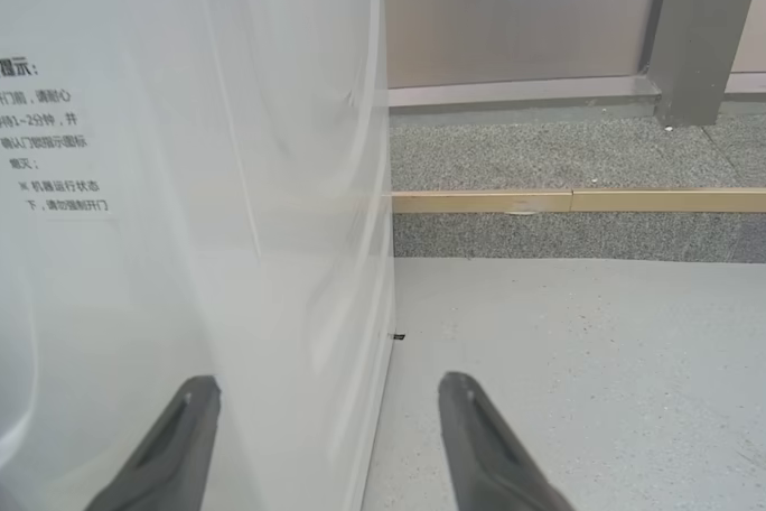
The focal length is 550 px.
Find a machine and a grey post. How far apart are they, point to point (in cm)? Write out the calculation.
Machine: pixel (198, 191), depth: about 18.9 cm
Grey post: pixel (698, 10), depth: about 84.1 cm
Difference in the image plane: about 76.1 cm
Depth difference = 84.1 - 18.9 = 65.2 cm
Distance = sqrt(difference in the image plane^2 + depth difference^2) = sqrt(76.1^2 + 65.2^2) = 100.2 cm
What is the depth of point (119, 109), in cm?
15.8
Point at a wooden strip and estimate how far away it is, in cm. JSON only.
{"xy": [715, 204], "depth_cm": 78.1}
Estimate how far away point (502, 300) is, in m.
0.818
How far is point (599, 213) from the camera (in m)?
0.826
